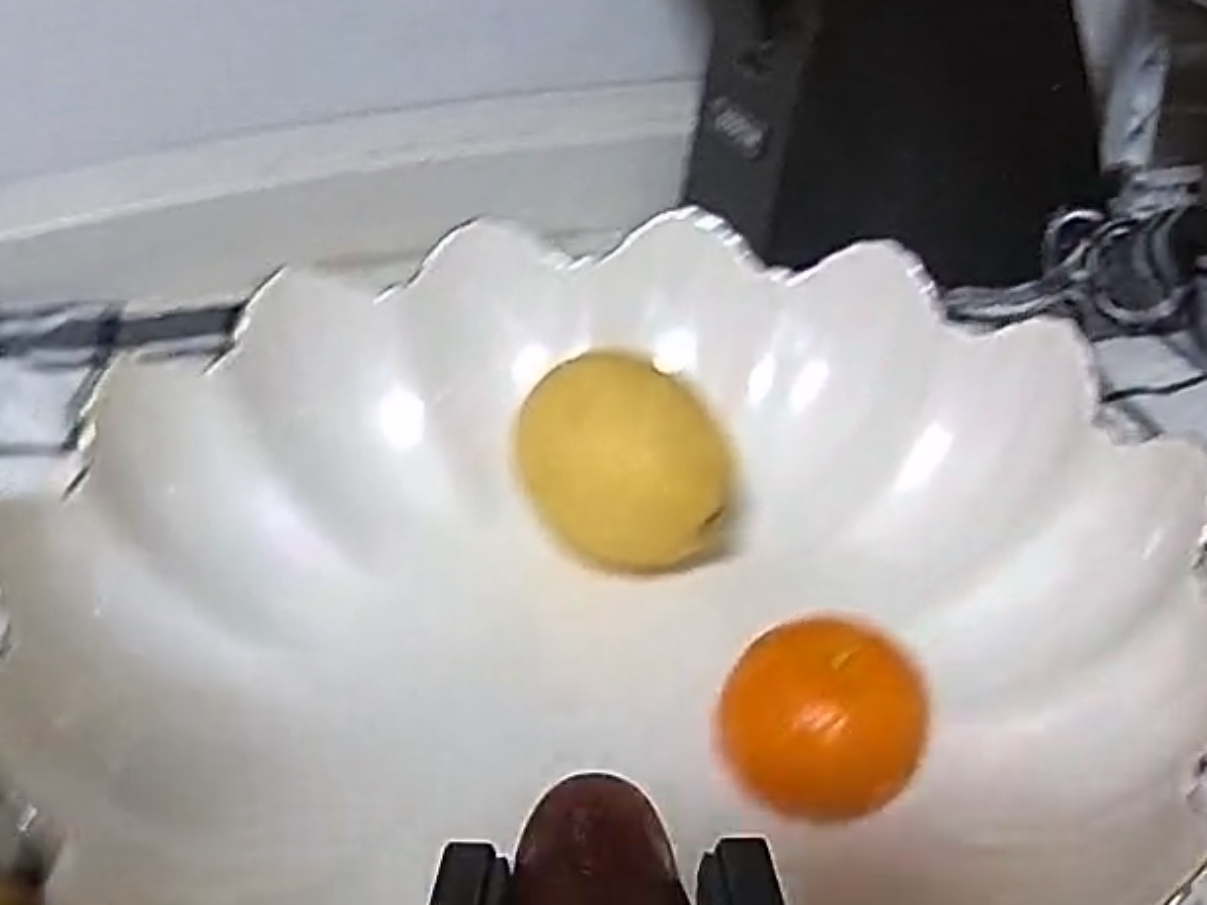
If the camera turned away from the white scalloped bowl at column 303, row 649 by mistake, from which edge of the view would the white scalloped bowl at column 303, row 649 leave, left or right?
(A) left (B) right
A
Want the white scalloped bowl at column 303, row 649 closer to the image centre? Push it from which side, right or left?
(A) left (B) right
A
